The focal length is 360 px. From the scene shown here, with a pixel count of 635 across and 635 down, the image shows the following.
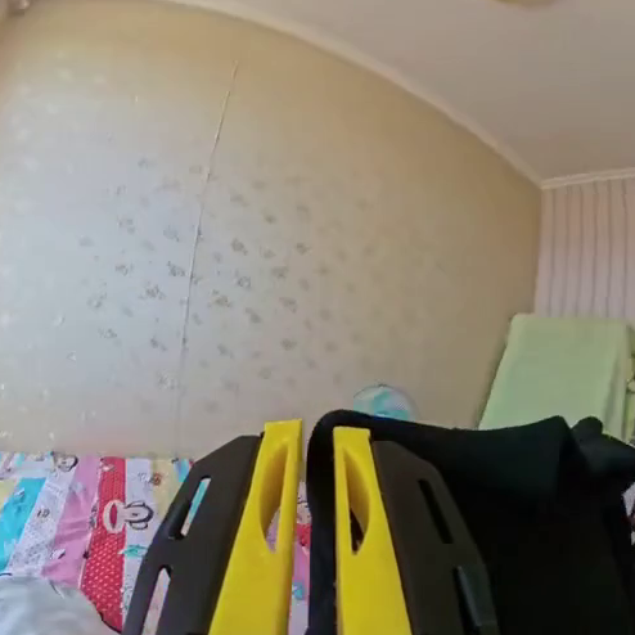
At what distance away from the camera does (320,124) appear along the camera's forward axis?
238.7 centimetres

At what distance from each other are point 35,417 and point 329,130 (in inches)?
98.84

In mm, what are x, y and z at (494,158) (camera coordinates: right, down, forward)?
(1602, -1586, 3127)

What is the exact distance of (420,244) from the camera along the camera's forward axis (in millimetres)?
2693

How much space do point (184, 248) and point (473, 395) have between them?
250.2 centimetres

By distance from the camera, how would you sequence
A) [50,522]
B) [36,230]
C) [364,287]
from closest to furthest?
1. [50,522]
2. [36,230]
3. [364,287]

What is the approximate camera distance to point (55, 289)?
1.681 m

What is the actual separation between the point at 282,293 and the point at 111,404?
1177 millimetres

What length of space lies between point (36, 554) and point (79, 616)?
0.538 meters

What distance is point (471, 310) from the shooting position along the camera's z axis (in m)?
2.905

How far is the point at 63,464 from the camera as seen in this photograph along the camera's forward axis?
1479 millimetres

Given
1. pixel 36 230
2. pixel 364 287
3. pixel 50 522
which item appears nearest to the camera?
pixel 50 522

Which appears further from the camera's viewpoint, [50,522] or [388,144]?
[388,144]

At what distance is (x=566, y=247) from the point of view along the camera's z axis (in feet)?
10.192

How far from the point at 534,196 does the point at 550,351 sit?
5.759 feet

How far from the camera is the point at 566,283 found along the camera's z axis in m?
3.029

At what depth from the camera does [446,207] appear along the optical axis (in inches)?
111.07

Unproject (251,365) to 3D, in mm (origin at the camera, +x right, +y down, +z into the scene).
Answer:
(-394, 276, 2126)

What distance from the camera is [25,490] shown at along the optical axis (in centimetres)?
113.1

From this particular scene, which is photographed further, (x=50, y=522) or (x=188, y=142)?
(x=188, y=142)

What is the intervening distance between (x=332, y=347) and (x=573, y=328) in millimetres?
1982

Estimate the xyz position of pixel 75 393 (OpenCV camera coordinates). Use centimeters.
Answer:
(-131.4, 32.9, 168.0)

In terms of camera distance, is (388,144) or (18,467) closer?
(18,467)
